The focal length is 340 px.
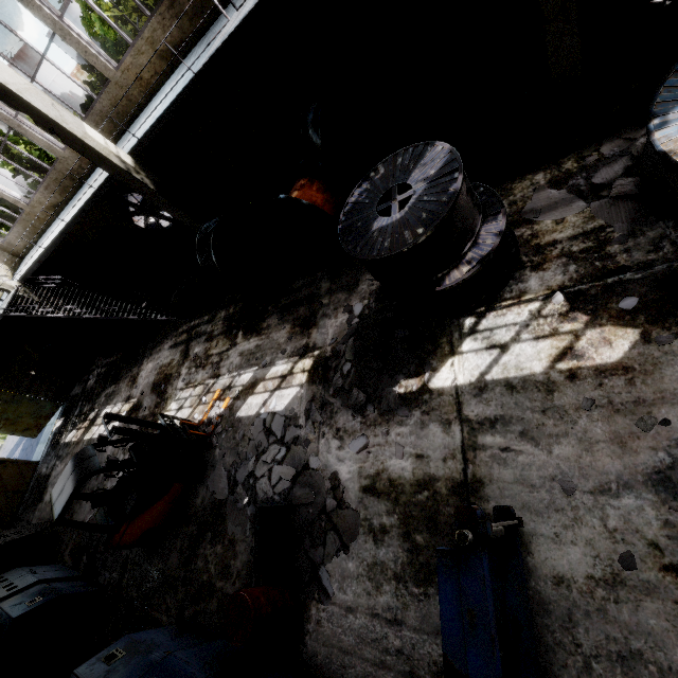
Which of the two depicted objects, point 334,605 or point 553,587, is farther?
point 334,605

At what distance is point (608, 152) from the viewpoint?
17.3 feet

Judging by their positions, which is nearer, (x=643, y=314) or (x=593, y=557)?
(x=593, y=557)

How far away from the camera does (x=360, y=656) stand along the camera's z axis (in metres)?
4.63

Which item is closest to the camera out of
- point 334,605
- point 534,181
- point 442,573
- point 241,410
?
point 442,573

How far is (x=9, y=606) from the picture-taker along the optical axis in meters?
8.04

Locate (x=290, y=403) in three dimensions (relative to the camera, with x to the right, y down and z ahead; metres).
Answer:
(-1.05, 1.39, 7.36)

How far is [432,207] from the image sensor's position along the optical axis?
460 cm

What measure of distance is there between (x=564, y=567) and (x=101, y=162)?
451 inches

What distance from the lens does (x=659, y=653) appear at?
3.14 metres

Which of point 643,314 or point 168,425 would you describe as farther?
point 168,425

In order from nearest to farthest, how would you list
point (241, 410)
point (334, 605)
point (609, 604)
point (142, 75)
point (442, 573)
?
point (442, 573)
point (609, 604)
point (334, 605)
point (241, 410)
point (142, 75)

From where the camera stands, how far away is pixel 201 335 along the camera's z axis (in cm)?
1109

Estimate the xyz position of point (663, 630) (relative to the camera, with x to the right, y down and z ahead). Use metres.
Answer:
(3.04, 2.74, 3.18)

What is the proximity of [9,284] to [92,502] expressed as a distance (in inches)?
457

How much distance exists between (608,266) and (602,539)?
11.2 ft

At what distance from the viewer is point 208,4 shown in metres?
7.75

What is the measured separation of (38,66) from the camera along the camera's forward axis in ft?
30.0

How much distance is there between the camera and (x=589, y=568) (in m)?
3.63

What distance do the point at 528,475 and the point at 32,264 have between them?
1721cm

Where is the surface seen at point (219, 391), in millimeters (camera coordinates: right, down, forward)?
(-3214, 1414, 9141)

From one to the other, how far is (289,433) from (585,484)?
4.97 metres

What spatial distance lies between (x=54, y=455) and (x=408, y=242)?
60.5 ft
